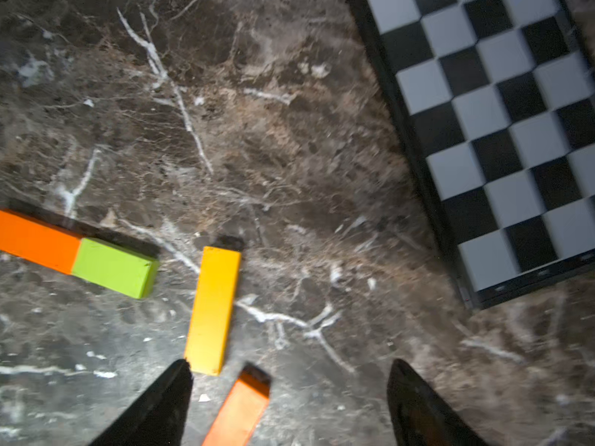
In this image, is the bright yellow bar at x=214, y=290 less than 50 mm from the tips of the fingers? Write 1 for yes and 0 for no. 0
Is the orange block at x=8, y=231 or the green block at x=108, y=265 nearer my end effector? green block
